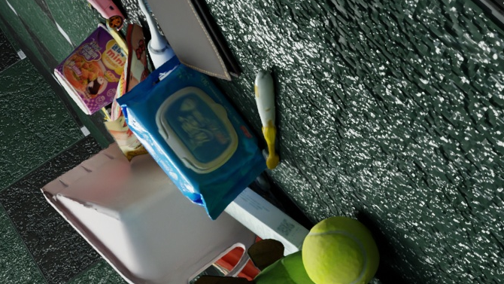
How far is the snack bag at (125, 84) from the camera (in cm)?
86.6
